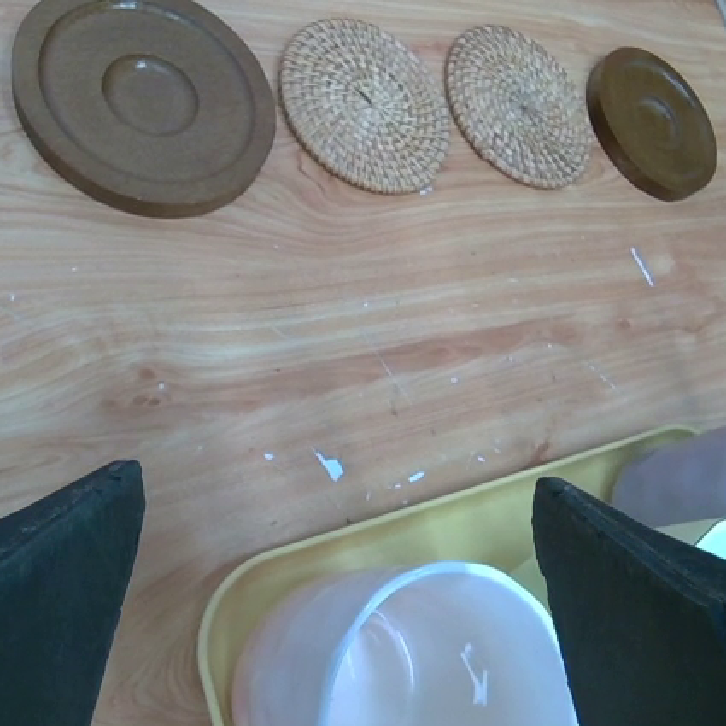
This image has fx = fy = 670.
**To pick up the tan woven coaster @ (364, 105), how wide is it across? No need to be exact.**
95 millimeters

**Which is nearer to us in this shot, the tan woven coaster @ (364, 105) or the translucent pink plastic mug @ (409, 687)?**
the translucent pink plastic mug

